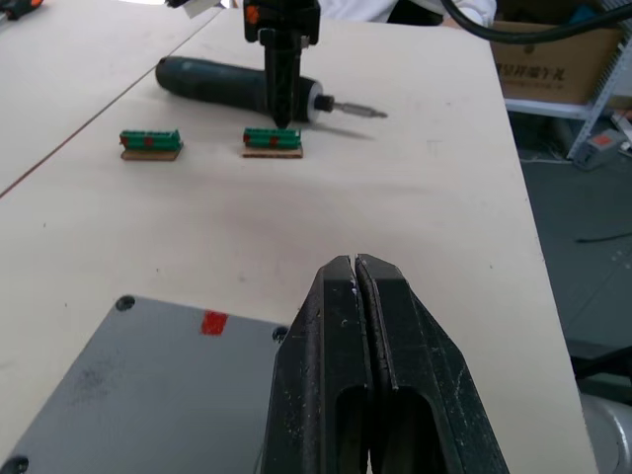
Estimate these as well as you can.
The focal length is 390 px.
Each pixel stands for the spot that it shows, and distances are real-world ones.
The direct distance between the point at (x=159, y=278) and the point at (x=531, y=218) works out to 26 centimetres.
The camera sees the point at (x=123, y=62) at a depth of 44 centimetres.
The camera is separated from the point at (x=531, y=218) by 28 centimetres.
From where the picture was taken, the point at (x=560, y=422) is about 18 centimetres away.
